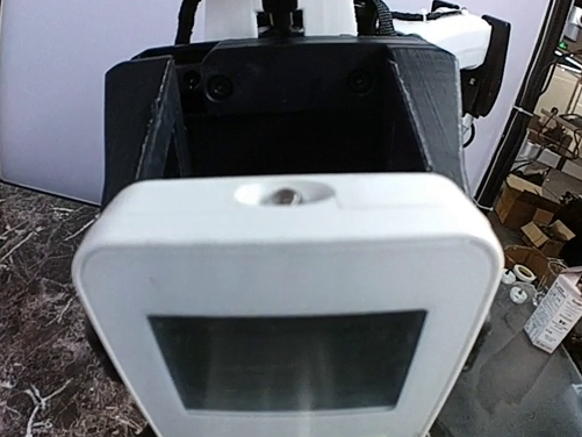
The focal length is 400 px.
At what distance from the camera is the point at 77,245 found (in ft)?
1.85

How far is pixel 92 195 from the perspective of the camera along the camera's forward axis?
746mm

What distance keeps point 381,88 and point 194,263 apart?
8.6 centimetres

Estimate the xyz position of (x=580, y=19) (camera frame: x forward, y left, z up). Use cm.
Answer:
(53.5, -53.5, 36.3)

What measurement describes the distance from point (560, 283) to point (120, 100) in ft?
2.48

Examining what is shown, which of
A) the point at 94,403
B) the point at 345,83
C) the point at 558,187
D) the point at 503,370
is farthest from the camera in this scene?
the point at 558,187

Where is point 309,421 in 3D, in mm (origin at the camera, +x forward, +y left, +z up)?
(63, -3, -35)

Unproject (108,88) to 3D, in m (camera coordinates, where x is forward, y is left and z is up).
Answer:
(0.092, 0.047, 0.033)

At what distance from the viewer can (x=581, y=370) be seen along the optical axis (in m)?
0.59

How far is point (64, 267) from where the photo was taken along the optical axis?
51.4cm

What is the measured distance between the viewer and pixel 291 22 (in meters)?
0.12

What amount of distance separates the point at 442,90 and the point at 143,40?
2.135 feet

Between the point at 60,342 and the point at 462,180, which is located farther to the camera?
the point at 60,342

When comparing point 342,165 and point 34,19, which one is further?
point 34,19

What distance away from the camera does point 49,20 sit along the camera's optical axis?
0.58 m

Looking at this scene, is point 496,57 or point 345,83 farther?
point 496,57

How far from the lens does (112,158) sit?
0.08 m

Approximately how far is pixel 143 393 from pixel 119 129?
0.06 m

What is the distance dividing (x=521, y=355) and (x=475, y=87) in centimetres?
48.3

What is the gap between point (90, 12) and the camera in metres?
0.57

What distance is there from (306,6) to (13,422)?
43.8 centimetres

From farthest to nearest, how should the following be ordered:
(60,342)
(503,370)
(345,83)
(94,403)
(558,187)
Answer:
(558,187), (503,370), (60,342), (94,403), (345,83)

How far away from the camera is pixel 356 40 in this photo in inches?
4.27
